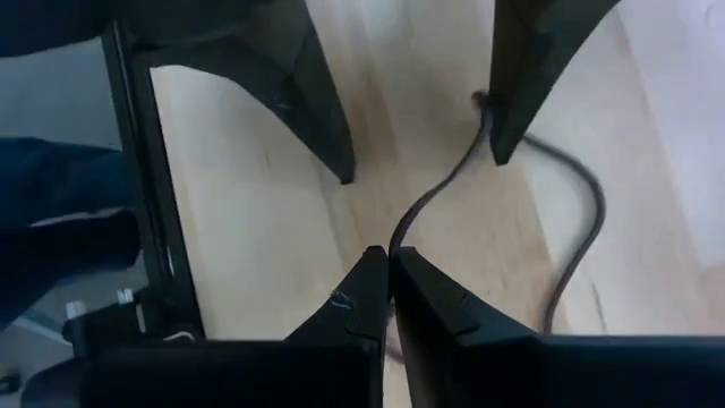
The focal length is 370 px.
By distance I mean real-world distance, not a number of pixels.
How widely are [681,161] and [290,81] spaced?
13.4 cm

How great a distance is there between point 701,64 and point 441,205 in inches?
3.99

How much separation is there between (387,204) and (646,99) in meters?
0.10

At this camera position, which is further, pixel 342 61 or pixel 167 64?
pixel 342 61

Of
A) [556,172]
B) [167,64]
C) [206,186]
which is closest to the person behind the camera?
[167,64]

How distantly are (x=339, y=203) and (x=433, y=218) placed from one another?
0.120 ft

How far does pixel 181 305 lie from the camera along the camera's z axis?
0.15 metres

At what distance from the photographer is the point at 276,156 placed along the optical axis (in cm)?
14.9

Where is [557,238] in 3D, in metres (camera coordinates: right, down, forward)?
(0.071, 0.013, 0.132)

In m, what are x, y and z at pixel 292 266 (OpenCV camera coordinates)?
(-0.027, 0.025, 0.146)

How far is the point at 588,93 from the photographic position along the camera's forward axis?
132 millimetres

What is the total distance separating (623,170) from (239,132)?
0.478ft

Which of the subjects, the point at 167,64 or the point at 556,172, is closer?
the point at 167,64

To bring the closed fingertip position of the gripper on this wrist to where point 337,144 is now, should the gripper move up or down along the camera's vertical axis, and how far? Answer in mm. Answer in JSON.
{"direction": "up", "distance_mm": 37}

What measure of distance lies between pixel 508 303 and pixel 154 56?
131 millimetres

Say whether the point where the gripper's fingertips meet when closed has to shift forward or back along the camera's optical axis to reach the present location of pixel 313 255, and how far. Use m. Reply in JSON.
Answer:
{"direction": "forward", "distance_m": 0.036}

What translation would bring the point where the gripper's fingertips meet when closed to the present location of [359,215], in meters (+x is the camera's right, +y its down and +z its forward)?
(-0.011, -0.013, 0.034)

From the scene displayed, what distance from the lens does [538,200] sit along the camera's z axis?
0.13 m

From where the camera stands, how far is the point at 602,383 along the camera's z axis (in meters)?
0.04

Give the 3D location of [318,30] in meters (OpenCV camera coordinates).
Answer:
(-0.017, -0.070, 0.149)

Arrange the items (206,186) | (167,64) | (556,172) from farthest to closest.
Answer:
(206,186) > (556,172) > (167,64)

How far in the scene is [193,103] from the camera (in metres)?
0.16

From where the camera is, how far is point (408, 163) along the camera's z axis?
141mm

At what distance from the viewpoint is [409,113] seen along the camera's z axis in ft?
0.46

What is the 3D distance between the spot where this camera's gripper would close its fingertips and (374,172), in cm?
4.5

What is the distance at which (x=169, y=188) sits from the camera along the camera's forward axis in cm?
15.7

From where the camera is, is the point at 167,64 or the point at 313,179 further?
the point at 313,179
